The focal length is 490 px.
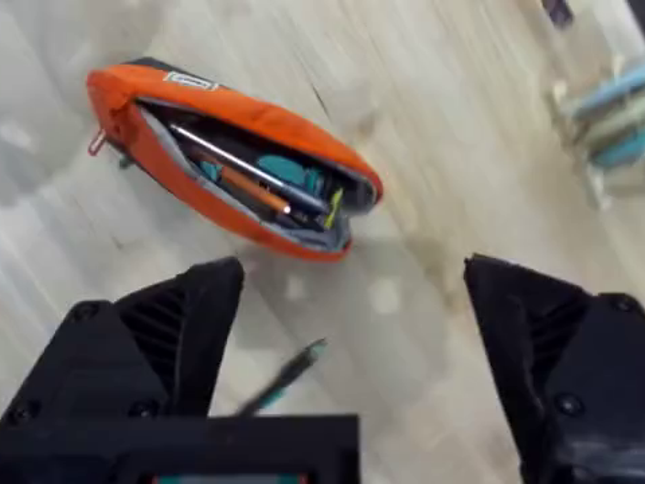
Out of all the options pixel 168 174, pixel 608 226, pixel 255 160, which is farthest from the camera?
pixel 608 226

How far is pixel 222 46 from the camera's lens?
42.2cm

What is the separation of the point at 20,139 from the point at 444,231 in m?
0.366

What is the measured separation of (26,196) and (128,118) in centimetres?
14.0

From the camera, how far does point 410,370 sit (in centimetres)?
45.6

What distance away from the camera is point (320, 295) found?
1.455 feet

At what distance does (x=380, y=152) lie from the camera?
443 mm

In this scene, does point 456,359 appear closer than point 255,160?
No

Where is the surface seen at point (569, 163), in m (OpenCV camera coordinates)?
(0.240, -0.077, 0.464)

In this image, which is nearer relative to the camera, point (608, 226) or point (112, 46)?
point (112, 46)

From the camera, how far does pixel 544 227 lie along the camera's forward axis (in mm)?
465

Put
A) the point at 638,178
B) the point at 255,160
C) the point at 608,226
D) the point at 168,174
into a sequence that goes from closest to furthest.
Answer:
the point at 168,174 < the point at 255,160 < the point at 638,178 < the point at 608,226

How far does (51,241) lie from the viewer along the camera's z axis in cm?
41.6

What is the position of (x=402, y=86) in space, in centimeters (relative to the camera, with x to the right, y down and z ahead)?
(7.3, -14.1, 44.2)

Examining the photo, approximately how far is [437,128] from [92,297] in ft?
1.100

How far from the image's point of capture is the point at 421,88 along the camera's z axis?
444 millimetres

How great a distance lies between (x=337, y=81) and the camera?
1.427ft

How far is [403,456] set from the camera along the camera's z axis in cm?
45.9

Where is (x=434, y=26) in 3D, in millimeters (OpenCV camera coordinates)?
(103, -198, 443)

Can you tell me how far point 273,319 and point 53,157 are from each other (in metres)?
0.224

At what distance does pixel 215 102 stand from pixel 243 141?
6.8 cm

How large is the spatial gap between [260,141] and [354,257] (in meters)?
0.131

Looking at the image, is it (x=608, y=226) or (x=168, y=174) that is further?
(x=608, y=226)
